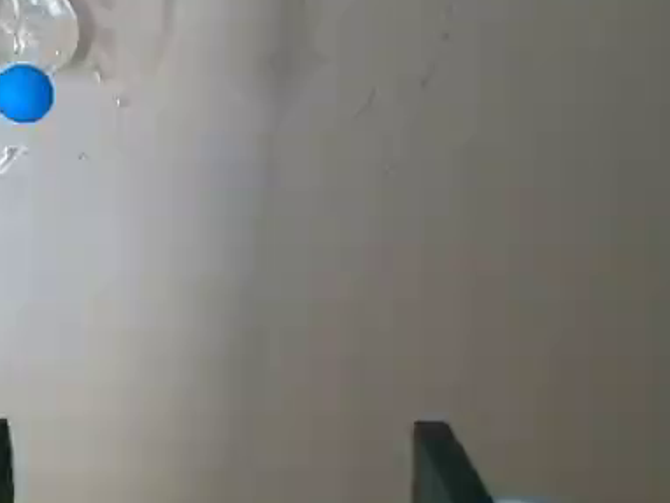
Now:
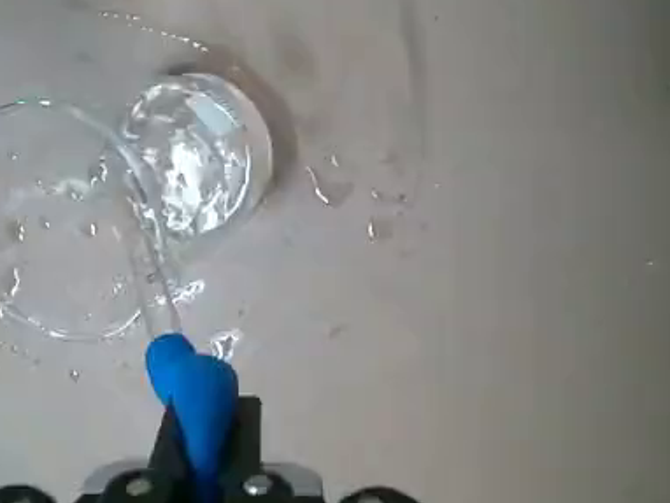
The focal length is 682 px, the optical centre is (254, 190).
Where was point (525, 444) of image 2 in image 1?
[168, 240]
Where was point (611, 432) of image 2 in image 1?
[212, 238]
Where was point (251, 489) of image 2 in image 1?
on the gripper
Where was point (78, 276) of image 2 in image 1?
out of view
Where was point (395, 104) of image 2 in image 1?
[150, 35]
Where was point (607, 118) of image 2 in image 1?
[246, 71]
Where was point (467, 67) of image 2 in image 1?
[190, 27]
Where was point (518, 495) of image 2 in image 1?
[158, 271]
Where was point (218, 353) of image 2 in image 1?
[6, 157]
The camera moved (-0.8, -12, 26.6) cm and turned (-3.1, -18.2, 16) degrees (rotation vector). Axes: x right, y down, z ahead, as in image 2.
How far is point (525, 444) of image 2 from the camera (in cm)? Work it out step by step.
Match in image 1: (168, 240)
Lens distortion: small
Corrected for the turn = (168, 240) rotated by (3.1, 18.2, -16) degrees = (396, 195)
Parallax in y = 195 - 444 = -249 px
Pixels from centre = 195 - 190 = 5 px
Depth = (focal length * move down - pixels from centre * move ahead) / parallax = (682 * (-12) - 5 * 26.6) / (-249) = (-8184 - 133) / (-249) = -8317 / (-249) = 33.4 cm
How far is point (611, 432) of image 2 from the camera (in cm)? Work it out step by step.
Match in image 1: (212, 238)
Lens distortion: small
Corrected for the turn = (212, 238) rotated by (3.1, 18.2, -16) degrees = (440, 181)
Parallax in y = 181 - 432 = -251 px
Pixels from centre = 181 - 190 = -9 px
Depth = (focal length * move down - pixels from centre * move ahead) / parallax = (682 * (-12) - (-9) * 26.6) / (-251) = (-8184 - (-239.4)) / (-251) = -7944.6 / (-251) = 31.7 cm
